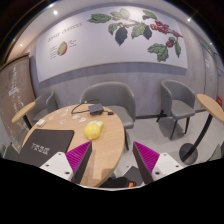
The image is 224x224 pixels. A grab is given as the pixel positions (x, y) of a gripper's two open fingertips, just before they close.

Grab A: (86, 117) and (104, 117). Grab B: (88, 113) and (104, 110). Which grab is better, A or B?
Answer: B

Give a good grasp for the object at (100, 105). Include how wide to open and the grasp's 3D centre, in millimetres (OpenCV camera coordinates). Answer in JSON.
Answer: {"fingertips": [[88, 114], [104, 110]], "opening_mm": 90, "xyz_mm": [-82, 1, 450]}

